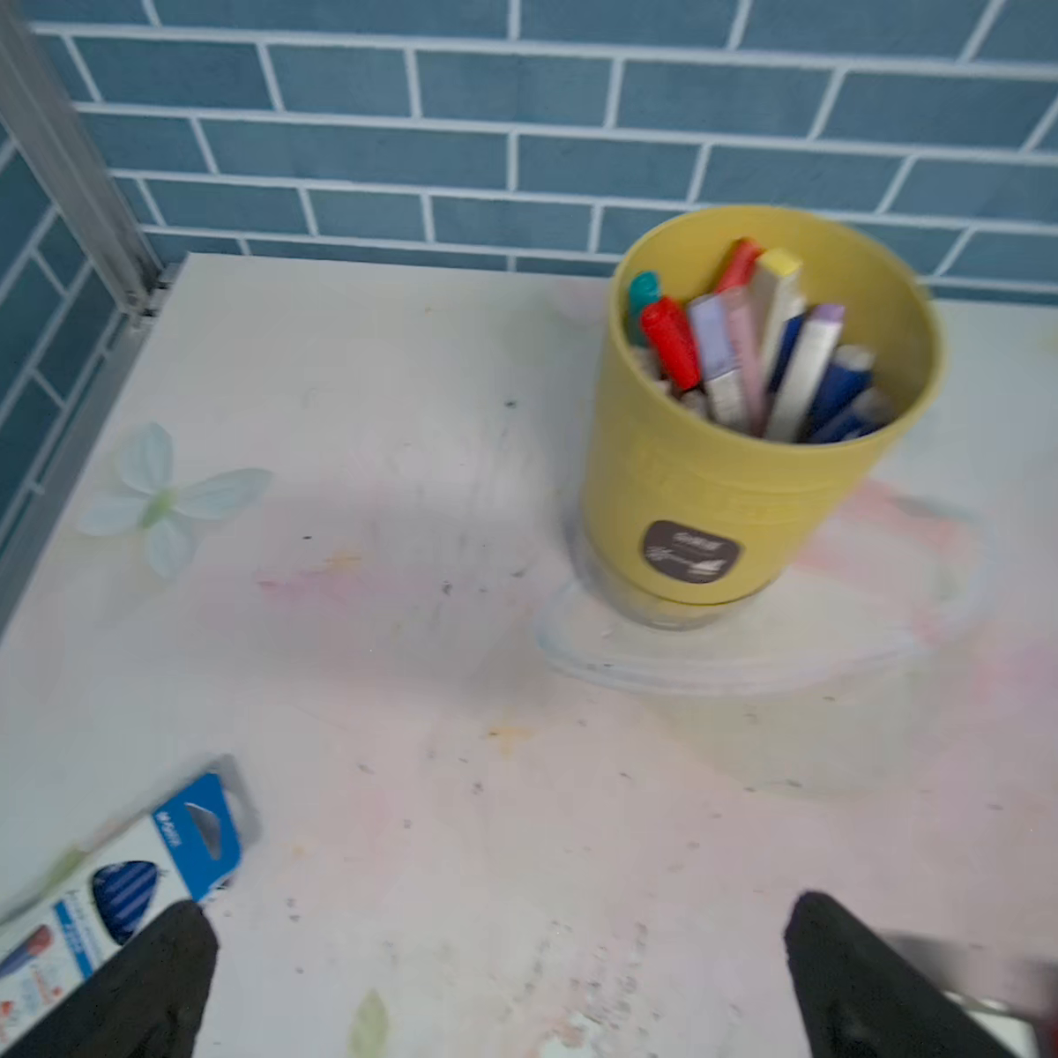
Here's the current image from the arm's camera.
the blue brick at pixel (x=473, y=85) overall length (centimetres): 11.8
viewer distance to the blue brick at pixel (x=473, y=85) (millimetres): 371
